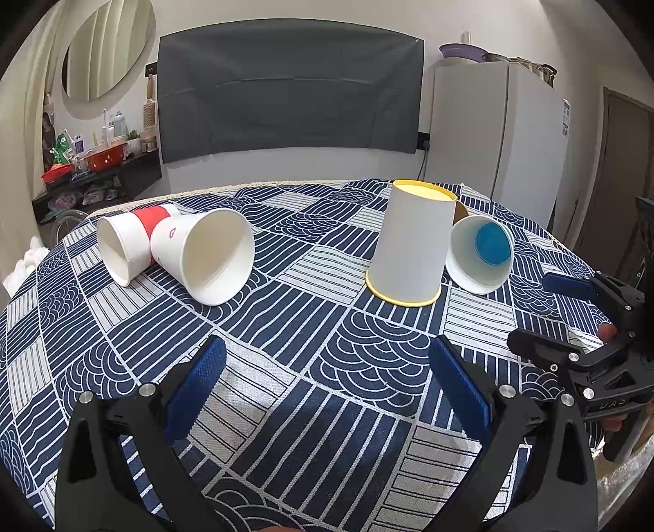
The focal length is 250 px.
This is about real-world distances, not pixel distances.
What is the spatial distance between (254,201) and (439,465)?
15.81 inches

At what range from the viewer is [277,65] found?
749mm

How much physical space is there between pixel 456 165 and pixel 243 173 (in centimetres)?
90.3

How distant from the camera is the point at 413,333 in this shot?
17.5cm

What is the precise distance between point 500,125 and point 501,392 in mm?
934

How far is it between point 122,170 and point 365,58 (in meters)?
1.035

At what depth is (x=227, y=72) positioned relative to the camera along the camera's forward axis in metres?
0.719

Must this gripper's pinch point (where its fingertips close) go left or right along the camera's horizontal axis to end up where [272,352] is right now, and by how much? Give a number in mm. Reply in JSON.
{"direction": "left", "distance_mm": 35}

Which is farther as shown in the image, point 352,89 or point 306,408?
point 352,89

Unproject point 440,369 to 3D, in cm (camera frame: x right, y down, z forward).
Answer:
(5.1, 4.5, 9.7)

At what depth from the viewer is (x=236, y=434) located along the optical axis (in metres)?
0.106

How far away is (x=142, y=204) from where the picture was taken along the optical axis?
1.258 ft

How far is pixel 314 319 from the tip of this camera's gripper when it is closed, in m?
0.054

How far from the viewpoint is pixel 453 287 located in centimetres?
22.3

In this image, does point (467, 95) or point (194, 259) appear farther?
point (467, 95)

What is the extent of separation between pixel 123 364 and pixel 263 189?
0.365 m

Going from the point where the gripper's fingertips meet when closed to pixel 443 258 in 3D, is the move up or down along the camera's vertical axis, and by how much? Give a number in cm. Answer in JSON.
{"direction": "up", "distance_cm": 4.1}

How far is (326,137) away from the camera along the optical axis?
0.959 metres

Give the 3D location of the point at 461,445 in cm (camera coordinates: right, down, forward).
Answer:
(7.6, 10.1, 10.0)

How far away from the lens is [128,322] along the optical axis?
16.0cm

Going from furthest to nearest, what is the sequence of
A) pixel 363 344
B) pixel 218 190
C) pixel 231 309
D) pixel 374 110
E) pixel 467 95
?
pixel 374 110, pixel 467 95, pixel 218 190, pixel 231 309, pixel 363 344

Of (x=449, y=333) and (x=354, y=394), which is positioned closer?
(x=354, y=394)

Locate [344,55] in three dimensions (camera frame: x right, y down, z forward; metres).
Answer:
(0.075, -0.873, 0.764)

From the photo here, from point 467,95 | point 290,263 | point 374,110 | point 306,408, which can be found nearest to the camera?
point 306,408

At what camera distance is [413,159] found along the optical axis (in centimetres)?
108.6

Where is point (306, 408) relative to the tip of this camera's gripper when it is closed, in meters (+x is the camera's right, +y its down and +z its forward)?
(-0.011, 0.044, -0.006)

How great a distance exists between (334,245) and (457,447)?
0.228 meters
